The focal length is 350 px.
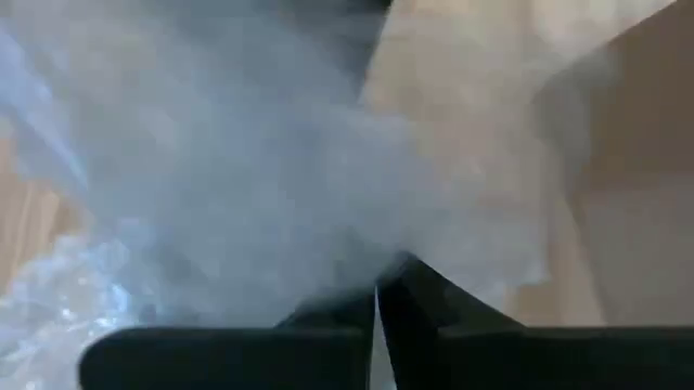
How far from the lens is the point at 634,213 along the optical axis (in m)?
0.232

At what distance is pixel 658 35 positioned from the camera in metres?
0.195

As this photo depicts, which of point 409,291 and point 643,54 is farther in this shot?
point 643,54

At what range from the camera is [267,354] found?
0.034 meters

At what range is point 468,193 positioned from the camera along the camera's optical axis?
24.5 centimetres

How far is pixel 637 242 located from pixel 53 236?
350 millimetres

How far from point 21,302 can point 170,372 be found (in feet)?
0.632

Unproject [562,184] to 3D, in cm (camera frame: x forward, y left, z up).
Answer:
(26.2, -16.1, 0.9)

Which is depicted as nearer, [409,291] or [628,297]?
[409,291]

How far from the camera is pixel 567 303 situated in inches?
9.33

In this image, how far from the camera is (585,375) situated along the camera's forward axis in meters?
0.035

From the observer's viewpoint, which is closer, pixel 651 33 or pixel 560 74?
pixel 651 33

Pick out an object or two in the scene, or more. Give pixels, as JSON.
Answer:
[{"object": "bubble wrap", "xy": [218, 174]}]

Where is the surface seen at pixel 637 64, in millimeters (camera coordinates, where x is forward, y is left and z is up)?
(209, -174, 79)

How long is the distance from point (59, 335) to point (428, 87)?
0.860 ft

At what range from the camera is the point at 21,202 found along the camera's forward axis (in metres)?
0.174

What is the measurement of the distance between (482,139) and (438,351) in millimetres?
226

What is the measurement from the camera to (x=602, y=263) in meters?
0.252
